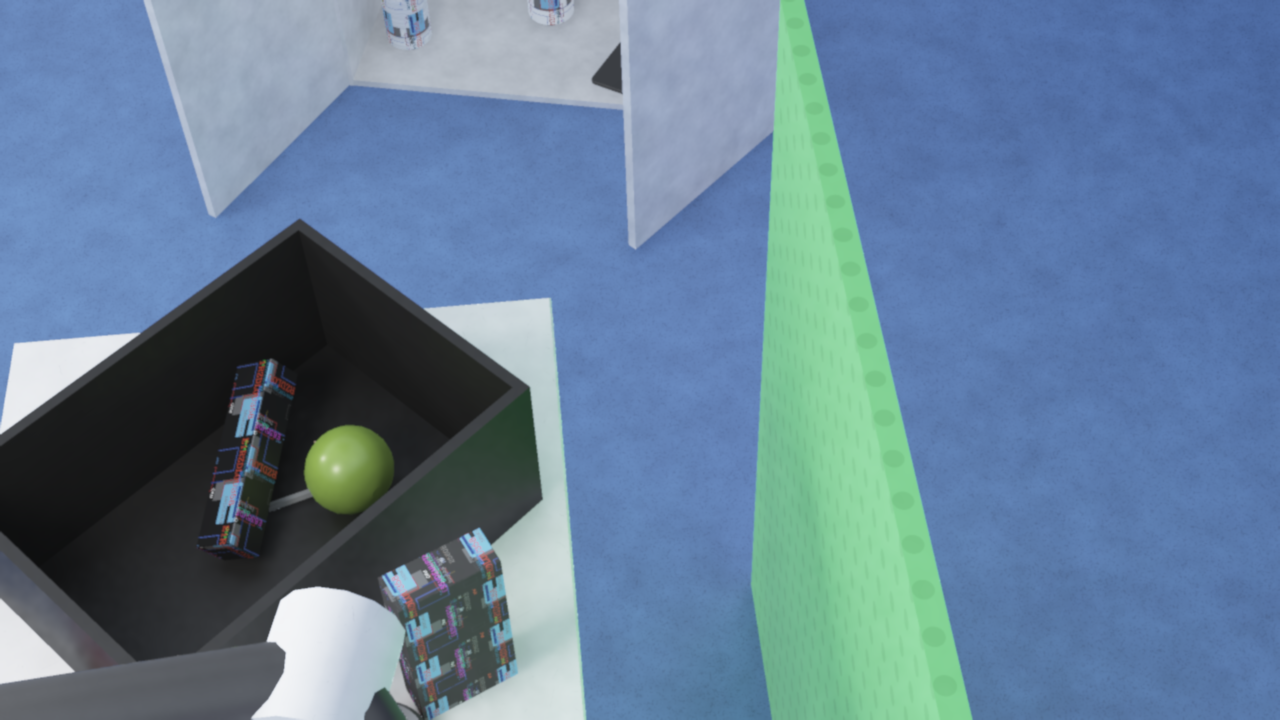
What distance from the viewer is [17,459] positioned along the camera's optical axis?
151.7 centimetres

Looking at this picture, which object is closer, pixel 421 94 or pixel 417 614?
pixel 417 614

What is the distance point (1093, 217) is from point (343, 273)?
1.432 metres

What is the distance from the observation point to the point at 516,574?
160.1 centimetres

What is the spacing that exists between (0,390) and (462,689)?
4.235 ft

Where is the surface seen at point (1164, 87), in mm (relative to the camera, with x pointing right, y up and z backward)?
(843, 438, -2863)

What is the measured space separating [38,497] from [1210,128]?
76.75 inches

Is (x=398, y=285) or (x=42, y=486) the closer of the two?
(x=42, y=486)

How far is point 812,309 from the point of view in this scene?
1.517 meters

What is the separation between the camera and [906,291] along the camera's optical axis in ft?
8.539

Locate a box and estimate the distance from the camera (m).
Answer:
[247,461], 1.597 m

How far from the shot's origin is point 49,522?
1.592 metres

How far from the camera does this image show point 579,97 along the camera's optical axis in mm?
2861

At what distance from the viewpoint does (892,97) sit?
9.390ft

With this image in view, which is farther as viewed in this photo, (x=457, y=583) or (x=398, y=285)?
(x=398, y=285)

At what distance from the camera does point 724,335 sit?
2558 mm

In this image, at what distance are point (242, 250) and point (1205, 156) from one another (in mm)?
1486

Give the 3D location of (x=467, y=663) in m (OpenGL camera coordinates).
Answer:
(-0.143, -0.252, -1.479)
